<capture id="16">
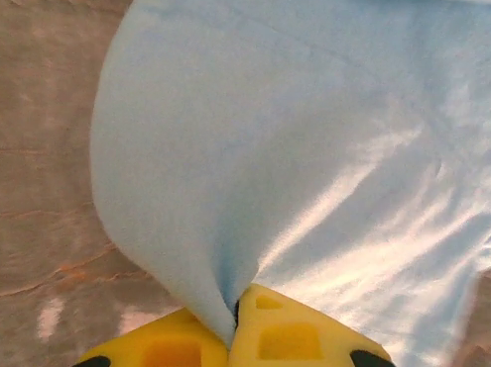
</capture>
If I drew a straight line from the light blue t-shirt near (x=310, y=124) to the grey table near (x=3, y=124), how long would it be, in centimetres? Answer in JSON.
{"result_cm": 11.1}

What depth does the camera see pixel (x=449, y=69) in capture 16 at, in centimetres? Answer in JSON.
{"result_cm": 15.5}

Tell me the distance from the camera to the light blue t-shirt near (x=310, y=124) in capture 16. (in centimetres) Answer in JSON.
{"result_cm": 14.6}

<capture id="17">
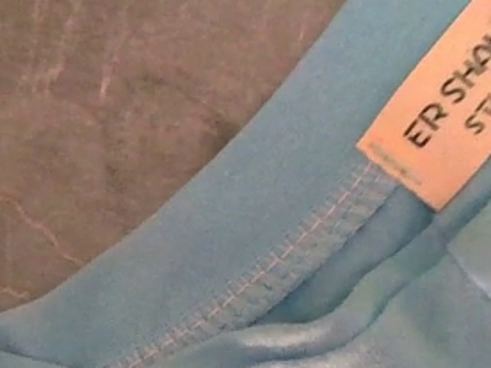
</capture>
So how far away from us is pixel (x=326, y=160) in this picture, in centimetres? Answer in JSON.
{"result_cm": 11.0}

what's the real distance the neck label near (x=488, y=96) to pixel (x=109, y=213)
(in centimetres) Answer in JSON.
{"result_cm": 6.2}

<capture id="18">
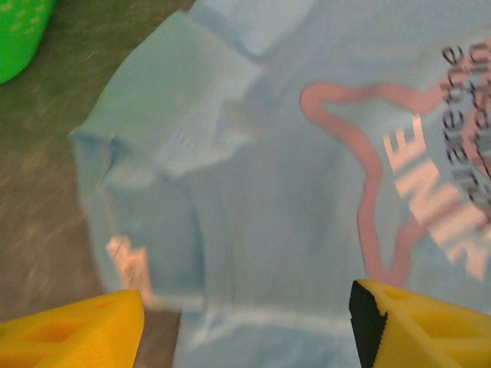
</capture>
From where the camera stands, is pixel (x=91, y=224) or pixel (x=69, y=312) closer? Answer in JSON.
{"result": "pixel (x=69, y=312)"}

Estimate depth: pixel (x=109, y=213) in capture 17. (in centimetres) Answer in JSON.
{"result_cm": 11.2}

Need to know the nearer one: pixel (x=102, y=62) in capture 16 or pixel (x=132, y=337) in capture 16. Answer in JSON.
{"result": "pixel (x=132, y=337) in capture 16"}

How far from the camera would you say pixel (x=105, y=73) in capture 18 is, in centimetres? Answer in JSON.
{"result_cm": 19.0}

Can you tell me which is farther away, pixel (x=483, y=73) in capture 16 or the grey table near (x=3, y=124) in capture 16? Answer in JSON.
{"result": "pixel (x=483, y=73) in capture 16"}

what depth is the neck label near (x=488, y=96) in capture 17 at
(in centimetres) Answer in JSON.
{"result_cm": 10.8}

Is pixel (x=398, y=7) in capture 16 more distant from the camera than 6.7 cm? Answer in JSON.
{"result": true}

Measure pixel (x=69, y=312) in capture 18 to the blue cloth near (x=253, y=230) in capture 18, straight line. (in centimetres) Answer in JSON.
{"result_cm": 12.3}

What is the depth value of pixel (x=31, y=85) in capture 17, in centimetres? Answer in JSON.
{"result_cm": 11.3}

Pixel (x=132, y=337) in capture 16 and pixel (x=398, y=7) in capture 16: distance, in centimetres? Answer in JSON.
{"result_cm": 14.7}

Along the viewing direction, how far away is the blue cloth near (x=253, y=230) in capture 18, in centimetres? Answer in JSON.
{"result_cm": 18.7}

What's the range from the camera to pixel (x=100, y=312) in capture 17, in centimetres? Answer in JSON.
{"result_cm": 11.2}

